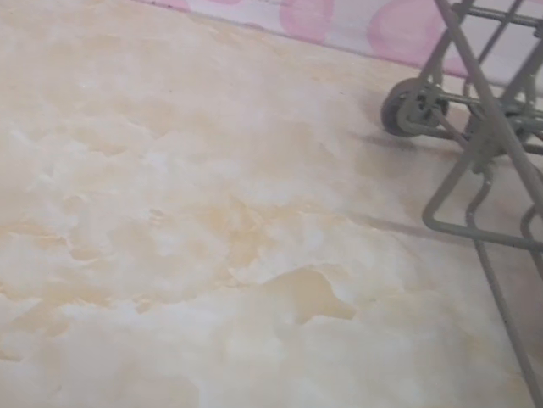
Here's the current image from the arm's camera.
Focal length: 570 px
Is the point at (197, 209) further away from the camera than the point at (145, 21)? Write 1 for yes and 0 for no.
0
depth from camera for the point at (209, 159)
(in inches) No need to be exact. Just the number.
13
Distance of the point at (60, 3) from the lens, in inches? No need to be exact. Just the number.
15
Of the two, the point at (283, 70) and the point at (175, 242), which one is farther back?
point at (283, 70)
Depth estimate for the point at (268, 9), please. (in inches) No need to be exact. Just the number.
18
